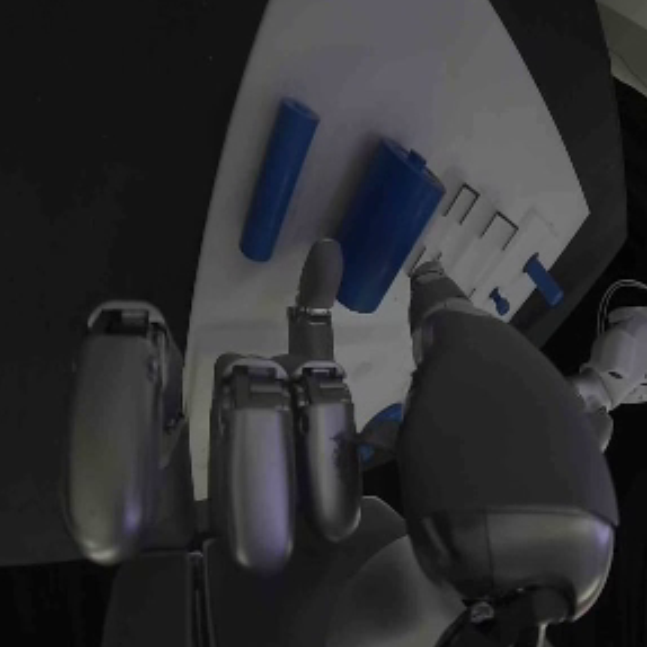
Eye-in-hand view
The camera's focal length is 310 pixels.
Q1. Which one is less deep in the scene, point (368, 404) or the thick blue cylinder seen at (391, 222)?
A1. the thick blue cylinder seen at (391, 222)

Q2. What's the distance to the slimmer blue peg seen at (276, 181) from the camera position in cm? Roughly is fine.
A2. 10 centimetres

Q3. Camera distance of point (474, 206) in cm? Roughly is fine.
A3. 16 centimetres

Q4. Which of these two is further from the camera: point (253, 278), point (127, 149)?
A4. point (253, 278)

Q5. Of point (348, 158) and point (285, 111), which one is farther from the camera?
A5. point (348, 158)

